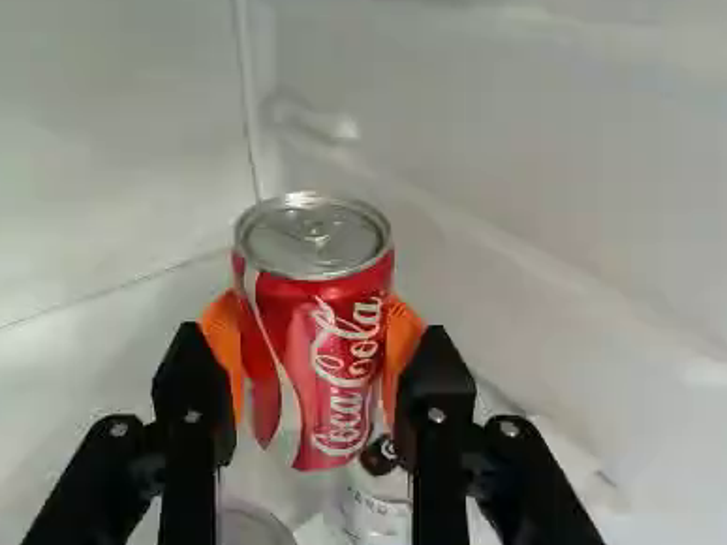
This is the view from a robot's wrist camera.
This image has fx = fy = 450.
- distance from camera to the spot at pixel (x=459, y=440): 12.9 cm
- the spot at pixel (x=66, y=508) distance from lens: 9.9 cm
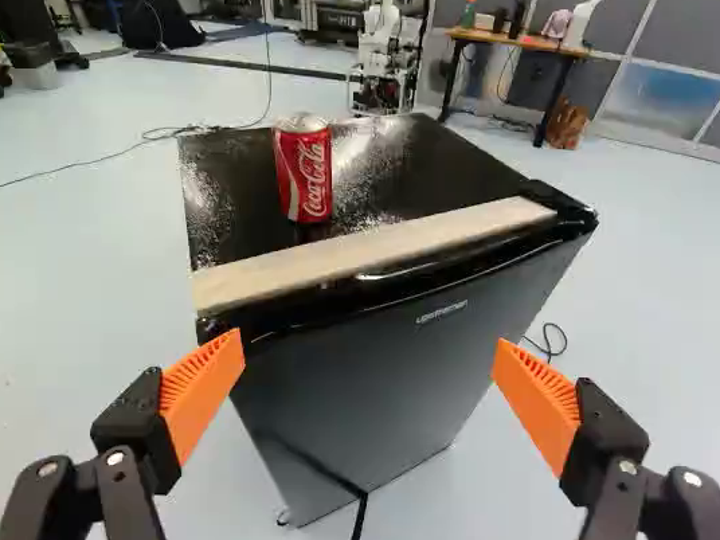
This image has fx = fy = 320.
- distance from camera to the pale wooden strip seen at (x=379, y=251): 33.4 cm
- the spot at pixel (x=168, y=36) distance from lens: 442.9 cm
